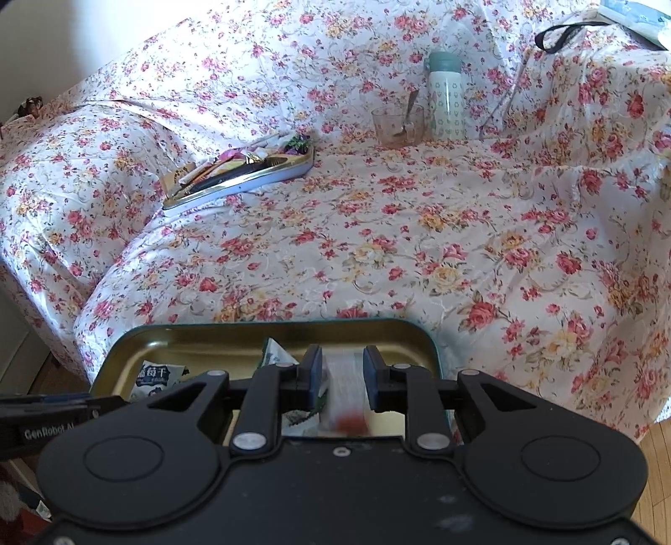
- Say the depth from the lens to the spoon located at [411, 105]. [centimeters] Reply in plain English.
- The camera is separated from the spoon located at [411, 105] by 56.4 cm.
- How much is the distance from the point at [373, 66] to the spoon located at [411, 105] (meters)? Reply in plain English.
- From the point at [373, 66] to the spoon located at [411, 105] it is 0.115 m.
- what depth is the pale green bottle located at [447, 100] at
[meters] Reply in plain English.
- Seen from the camera, the pale green bottle located at [447, 100] lies at a depth of 0.473 m.
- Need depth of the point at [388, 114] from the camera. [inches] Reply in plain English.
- Along the camera's viewing axis, the point at [388, 114] is 23.0 in out.
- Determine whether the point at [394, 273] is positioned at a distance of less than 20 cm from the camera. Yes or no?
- No
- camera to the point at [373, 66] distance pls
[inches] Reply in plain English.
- Seen from the camera, the point at [373, 66] lies at a depth of 19.6 in.
